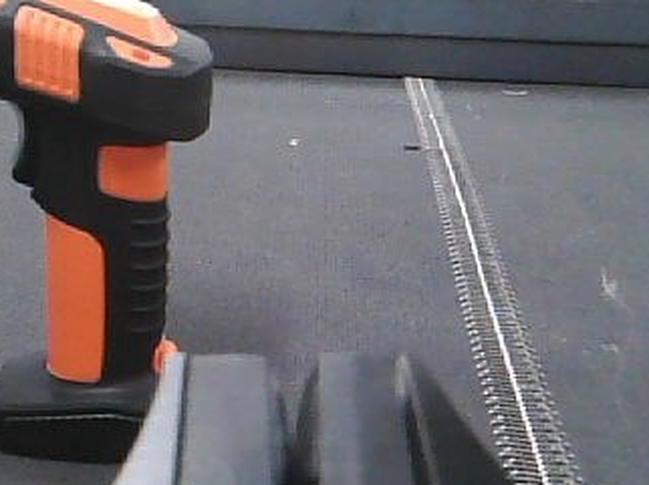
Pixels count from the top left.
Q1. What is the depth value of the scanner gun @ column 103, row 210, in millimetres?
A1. 345 millimetres

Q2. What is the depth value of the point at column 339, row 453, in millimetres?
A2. 99 millimetres

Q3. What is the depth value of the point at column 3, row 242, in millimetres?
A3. 549 millimetres

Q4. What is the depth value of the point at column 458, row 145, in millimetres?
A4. 744 millimetres

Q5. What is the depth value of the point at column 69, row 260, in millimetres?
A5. 355 millimetres

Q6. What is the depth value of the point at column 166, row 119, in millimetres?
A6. 321 millimetres

